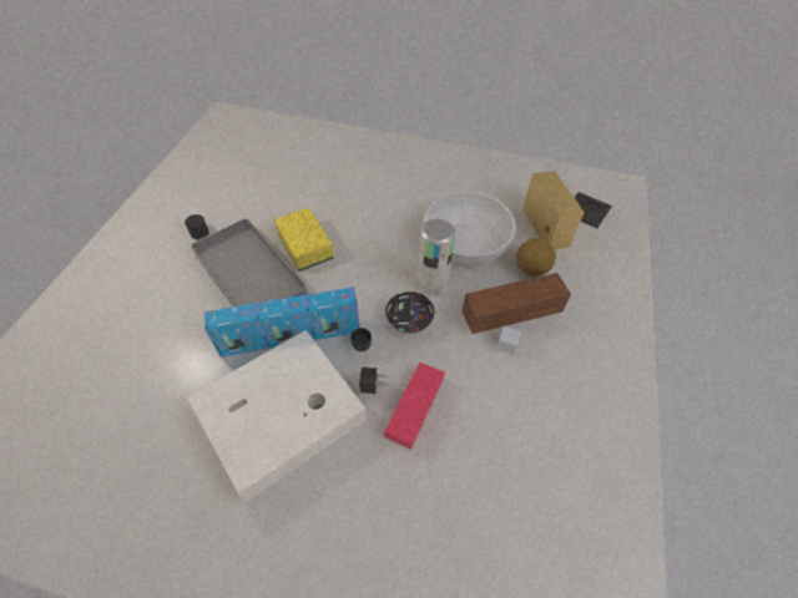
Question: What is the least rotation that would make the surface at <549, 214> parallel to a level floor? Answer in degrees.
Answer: 89 degrees.

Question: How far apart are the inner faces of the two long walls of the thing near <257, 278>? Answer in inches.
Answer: 4.3 inches.

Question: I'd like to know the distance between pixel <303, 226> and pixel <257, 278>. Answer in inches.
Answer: 4.9 inches.

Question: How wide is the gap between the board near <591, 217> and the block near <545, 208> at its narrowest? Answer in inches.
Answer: 1.1 inches.

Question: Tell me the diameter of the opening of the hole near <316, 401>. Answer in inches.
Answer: 1.0 inches.

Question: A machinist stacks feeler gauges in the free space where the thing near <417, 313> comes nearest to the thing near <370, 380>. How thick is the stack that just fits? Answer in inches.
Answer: 3.2 inches.

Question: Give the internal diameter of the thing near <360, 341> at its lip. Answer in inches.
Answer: 1.1 inches.

